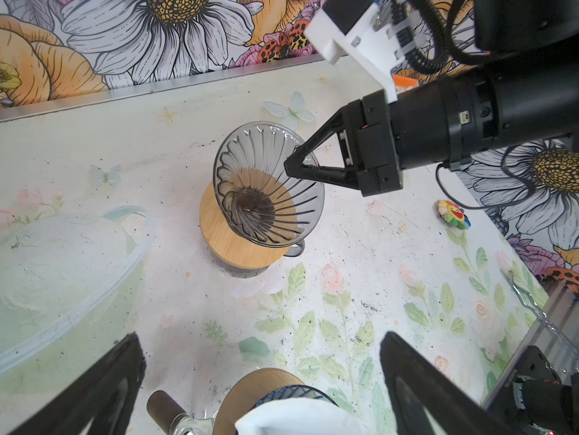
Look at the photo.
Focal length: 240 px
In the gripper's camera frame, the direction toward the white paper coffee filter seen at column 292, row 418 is down.
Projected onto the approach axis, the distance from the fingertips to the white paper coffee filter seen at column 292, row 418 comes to eighteen millimetres.
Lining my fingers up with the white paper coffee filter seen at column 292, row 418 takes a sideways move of nineteen millimetres right.
